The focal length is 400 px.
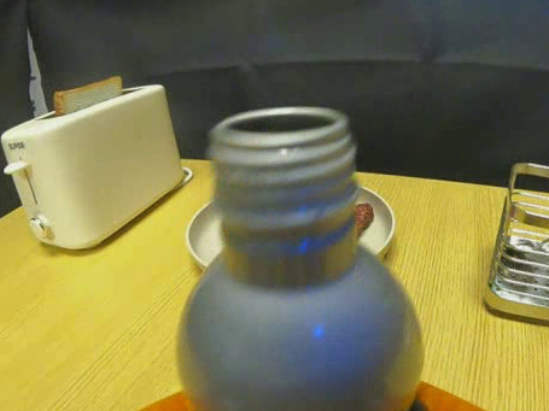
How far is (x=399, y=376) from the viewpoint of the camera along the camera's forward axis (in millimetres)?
80

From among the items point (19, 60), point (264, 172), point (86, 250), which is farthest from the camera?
point (19, 60)

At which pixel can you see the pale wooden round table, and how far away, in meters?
[17,338], 0.294 meters

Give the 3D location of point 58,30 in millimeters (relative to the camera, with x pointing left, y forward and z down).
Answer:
(555, 798, -512)

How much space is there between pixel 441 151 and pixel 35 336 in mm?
604

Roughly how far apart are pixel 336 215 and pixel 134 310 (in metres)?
0.298

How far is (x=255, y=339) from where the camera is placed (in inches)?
2.90

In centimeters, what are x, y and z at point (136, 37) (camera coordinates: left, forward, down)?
(29.2, 72.0, -40.0)

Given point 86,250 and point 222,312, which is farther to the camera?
point 86,250

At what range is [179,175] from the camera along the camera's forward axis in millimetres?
560

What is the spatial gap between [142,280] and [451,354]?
11.03 inches

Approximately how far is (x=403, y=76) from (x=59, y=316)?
57.4 centimetres

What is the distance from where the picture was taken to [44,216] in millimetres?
400

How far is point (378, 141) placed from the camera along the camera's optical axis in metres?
0.617

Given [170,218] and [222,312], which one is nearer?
[222,312]

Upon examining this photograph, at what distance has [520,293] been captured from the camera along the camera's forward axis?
23.8 cm

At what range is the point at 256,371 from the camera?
7.3 centimetres

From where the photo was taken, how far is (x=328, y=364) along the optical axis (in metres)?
0.072

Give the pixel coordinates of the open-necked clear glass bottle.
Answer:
(298, 326)
